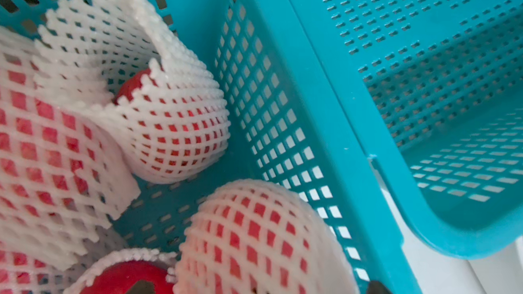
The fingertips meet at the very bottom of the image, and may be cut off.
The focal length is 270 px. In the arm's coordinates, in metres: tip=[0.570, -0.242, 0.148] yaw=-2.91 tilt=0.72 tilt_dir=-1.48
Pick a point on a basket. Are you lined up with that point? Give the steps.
Basket: at (468, 13)
Where the gripper would land if lowered vertically: (259, 293)
Gap right in the picture ~ 0.230 m
Gap up in the picture ~ 0.214 m
Picture right, in the arm's axes = (cos(yaw), sin(yaw)) = (cos(-2.91), sin(-2.91)) = (-0.973, -0.230)
Picture up, in the arm's axes = (-sin(yaw), cos(yaw)) = (0.230, -0.973)
Move = gap right * picture right + gap up * picture up = 0.230 * (-0.973, -0.230) + 0.214 * (0.230, -0.973) = (-0.175, -0.261) m
Goal = tip + move = (0.570, -0.242) + (-0.175, -0.261) = (0.395, -0.503) m
Distance to move = sqrt((-0.175)**2 + (-0.261)**2) = 0.314 m
Lined up (within 0.02 m)? 0.314 >= 0.02, so no
